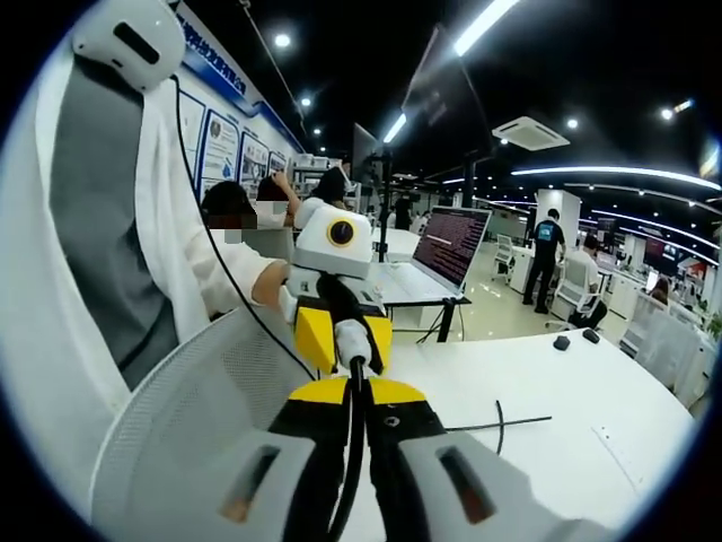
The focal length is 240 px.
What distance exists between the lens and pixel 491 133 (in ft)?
1.259

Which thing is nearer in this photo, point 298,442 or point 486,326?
point 298,442

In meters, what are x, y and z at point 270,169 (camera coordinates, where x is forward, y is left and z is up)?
(3.278, 1.408, 1.616)

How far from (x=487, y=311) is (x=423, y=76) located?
3100mm

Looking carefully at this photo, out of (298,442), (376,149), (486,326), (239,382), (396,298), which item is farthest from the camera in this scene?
(486,326)

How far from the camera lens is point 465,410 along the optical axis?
397 millimetres

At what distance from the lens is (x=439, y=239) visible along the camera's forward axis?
0.777 metres

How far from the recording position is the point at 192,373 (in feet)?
0.579

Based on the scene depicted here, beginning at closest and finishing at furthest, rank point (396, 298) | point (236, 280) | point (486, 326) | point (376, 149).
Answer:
1. point (236, 280)
2. point (396, 298)
3. point (376, 149)
4. point (486, 326)

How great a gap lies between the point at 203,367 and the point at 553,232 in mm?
3952

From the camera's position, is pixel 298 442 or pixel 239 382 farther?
pixel 239 382

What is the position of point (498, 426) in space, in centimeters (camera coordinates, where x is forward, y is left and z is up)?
(34.3, -27.2, -30.2)

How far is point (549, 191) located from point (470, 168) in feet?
20.170

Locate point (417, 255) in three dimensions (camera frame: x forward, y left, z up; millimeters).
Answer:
(888, -217, 69)

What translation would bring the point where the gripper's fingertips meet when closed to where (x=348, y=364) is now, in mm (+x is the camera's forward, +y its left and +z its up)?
(1, 11, 12)

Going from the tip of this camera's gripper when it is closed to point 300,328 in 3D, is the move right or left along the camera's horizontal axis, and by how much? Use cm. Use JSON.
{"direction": "left", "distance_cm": 4.3}

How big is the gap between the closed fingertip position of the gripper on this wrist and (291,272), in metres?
0.129

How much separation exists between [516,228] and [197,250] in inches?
251.73

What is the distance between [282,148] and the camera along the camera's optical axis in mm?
3711

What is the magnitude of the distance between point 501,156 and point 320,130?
4.057 m

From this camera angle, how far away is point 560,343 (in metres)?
0.608

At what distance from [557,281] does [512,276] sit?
1.174 meters

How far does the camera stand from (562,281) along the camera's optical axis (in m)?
2.231

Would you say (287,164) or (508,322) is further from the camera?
(287,164)

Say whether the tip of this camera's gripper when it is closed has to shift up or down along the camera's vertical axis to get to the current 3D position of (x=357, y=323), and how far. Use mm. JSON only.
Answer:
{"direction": "up", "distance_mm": 30}

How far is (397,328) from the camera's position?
217.6cm

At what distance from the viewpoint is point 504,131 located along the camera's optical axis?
2528 millimetres
